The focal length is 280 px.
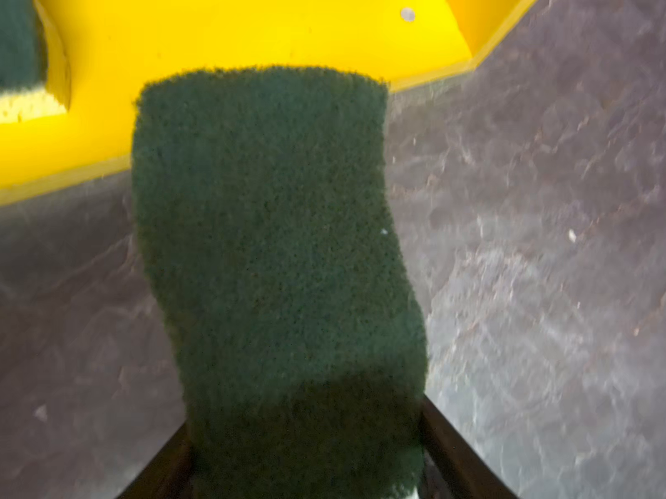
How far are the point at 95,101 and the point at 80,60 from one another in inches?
0.83

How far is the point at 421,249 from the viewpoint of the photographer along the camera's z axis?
163 millimetres

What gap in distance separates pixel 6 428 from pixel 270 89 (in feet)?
0.552

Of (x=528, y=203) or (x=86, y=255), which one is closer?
(x=86, y=255)

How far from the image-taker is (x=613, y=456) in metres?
0.168

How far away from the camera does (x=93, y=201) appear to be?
0.130 metres

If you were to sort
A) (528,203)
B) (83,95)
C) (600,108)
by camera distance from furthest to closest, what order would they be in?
1. (600,108)
2. (528,203)
3. (83,95)

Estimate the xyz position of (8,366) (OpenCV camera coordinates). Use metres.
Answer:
(-0.141, 0.048, 0.113)

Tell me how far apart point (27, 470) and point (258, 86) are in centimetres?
17.1

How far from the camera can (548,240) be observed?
182 millimetres

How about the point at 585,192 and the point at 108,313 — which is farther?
the point at 585,192

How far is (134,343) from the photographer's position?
4.91 inches

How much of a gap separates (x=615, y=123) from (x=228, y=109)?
26.7 cm

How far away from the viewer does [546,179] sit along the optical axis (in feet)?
0.619

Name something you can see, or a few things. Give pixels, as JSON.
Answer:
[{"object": "dark green wavy-edged scouring sponge", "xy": [272, 241]}]

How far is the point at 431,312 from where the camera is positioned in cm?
15.8

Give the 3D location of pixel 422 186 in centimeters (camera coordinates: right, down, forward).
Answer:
(5.2, -3.5, 17.0)

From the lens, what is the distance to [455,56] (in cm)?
17.5
